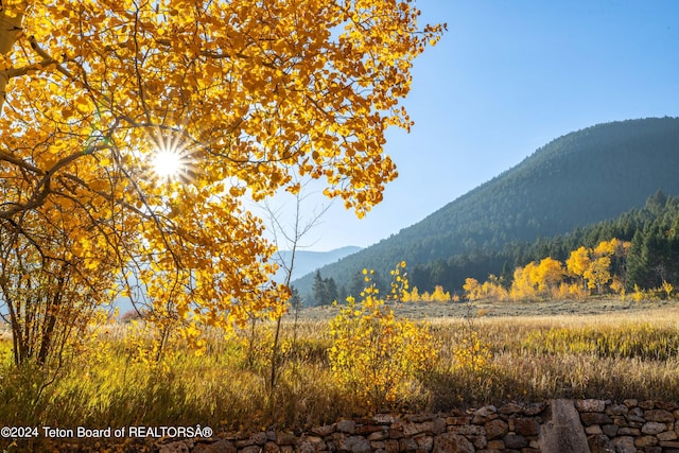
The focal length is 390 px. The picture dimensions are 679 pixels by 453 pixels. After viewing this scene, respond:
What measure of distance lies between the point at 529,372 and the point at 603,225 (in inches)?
3393

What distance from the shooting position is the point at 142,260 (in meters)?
3.64

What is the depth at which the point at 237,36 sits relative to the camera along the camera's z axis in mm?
2369

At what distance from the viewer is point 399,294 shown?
7203 millimetres

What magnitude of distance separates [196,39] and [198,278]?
2145 millimetres

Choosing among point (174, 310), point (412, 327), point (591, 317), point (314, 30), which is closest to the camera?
point (314, 30)

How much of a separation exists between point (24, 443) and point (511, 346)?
9.20m

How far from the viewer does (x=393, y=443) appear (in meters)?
5.24

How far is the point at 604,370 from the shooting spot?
671cm

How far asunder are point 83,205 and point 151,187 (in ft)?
2.76

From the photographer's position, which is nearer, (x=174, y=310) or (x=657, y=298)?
(x=174, y=310)

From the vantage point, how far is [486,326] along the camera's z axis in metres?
13.8

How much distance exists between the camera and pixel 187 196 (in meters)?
3.46

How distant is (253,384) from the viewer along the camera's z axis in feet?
18.8

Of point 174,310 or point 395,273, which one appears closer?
point 174,310

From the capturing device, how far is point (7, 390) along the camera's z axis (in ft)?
14.6

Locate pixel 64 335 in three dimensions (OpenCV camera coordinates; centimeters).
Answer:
(-370, 147, 526)

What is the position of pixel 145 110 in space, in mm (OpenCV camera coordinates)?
(-1156, -690, 2334)

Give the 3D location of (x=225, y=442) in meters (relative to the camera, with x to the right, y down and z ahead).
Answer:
(-1.37, 2.60, 4.70)

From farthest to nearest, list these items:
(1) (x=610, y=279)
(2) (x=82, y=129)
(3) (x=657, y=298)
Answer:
(1) (x=610, y=279)
(3) (x=657, y=298)
(2) (x=82, y=129)

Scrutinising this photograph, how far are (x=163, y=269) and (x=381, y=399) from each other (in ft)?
11.9

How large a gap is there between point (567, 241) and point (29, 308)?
89.2m
